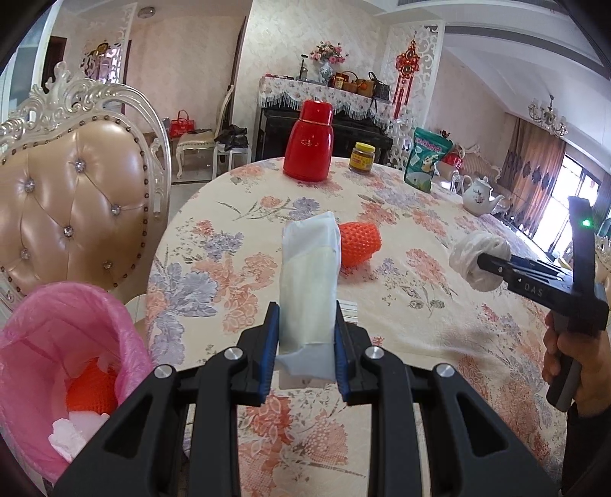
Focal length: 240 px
(1) Need to know the nearer one: the spot at (247, 115) or the spot at (286, 338).
Solution: the spot at (286, 338)
(2) Find the depth of the spot at (396, 374).
Solution: about 6.7 cm
(3) Please report the distance between the lens and the spot at (449, 218).
Solution: about 66.8 cm
(4) Measure the spot at (396, 374) to the spot at (286, 338), straight line.
Solution: about 5.9 cm
(5) How far does the camera sit from the spot at (288, 182)?
Solution: about 61.9 cm
(6) Which one is deeper in the image, the spot at (248, 177) or the spot at (354, 126)?
Solution: the spot at (354, 126)
(7) Next, the distance between the spot at (449, 218) and the spot at (248, 177).
Solution: about 64.0 cm
